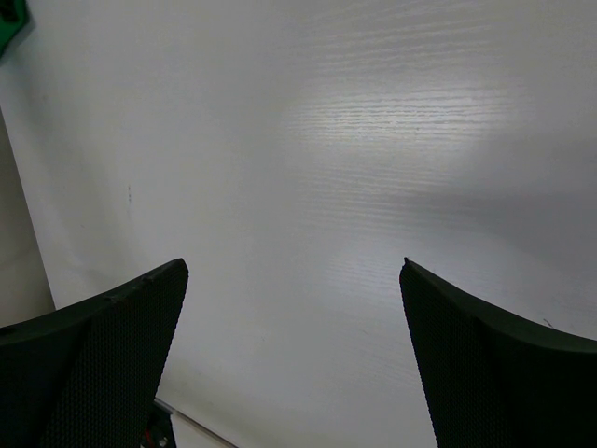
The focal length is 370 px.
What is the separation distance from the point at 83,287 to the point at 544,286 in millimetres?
599

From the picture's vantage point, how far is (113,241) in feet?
1.532

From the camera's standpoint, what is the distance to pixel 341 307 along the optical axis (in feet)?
0.945

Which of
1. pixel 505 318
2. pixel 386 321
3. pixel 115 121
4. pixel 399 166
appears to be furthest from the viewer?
pixel 115 121

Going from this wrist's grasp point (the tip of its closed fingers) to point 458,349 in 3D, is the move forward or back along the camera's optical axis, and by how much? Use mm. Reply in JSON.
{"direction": "back", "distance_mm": 57}

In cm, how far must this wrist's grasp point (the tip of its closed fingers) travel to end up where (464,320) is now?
7.5

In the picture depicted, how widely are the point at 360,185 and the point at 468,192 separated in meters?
0.070

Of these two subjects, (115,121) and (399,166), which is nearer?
(399,166)

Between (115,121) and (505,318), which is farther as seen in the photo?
(115,121)

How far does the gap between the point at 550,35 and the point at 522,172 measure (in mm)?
67

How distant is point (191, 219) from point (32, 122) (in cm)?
33.9

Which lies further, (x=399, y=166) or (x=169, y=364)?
(x=169, y=364)

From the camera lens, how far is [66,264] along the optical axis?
574 mm

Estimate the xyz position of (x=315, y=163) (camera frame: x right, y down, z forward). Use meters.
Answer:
(0.006, -0.042, 0.267)

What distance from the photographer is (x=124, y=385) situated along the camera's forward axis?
0.099 m

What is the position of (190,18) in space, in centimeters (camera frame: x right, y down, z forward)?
(-9.5, -16.7, 29.8)

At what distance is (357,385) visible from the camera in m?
0.300

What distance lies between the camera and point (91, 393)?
8.5 cm

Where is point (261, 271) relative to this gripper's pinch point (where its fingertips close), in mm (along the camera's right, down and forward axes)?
(-35, 25, 178)

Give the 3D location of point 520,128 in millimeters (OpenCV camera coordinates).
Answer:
(112, -49, 191)

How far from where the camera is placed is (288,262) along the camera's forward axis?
12.09 inches

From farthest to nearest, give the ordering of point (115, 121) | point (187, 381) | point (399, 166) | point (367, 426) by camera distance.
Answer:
point (187, 381) > point (115, 121) > point (367, 426) > point (399, 166)

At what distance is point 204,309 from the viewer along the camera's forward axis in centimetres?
39.2

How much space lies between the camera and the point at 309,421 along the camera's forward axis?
1.130ft

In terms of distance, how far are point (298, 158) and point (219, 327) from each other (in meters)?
0.212

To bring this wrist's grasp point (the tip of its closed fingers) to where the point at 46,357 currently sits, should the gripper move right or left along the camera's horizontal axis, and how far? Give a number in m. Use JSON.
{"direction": "left", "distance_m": 0.045}

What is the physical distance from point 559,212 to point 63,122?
0.531m
